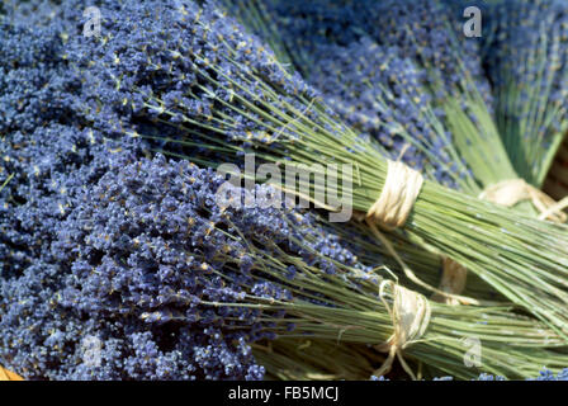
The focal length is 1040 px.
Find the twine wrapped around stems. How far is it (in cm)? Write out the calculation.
Pixel: (398, 216)
Opposite edges: (388, 161), (440, 296)
Size in pixels = √((440 − 388)² + (296 − 161)²) = 145 px
Physical size ≈ 9.6 cm
Distance from the camera = focal length × physical size ÷ size in pixels = 1040 × 9.6 ÷ 145 = 68.9 cm
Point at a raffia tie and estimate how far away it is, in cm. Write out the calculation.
Pixel: (403, 324)
Opposite edges: (388, 371), (408, 289)
Size in pixels = √((408 − 388)² + (371 − 289)²) = 84 px
Physical size ≈ 5.5 cm
Distance from the camera = focal length × physical size ÷ size in pixels = 1040 × 5.5 ÷ 84 = 68.1 cm
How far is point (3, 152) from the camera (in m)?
0.67
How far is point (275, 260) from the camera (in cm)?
63.3
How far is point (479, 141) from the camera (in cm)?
79.8
